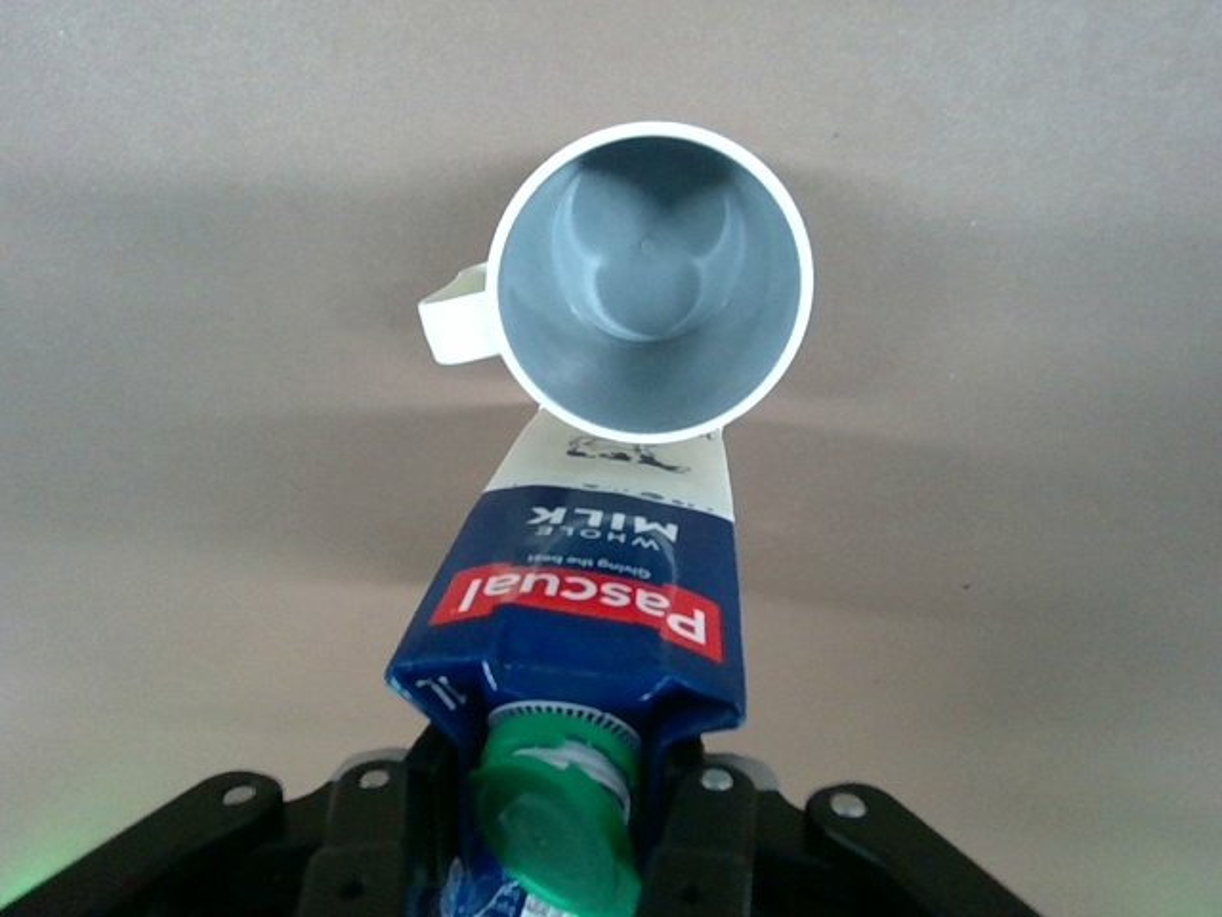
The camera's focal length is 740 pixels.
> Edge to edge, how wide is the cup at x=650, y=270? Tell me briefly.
About 8.1 centimeters across.
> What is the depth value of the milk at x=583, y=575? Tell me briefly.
The camera is 14.1 centimeters from the milk at x=583, y=575.
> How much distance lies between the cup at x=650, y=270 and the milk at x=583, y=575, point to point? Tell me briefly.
My estimate is 16.3 centimeters.
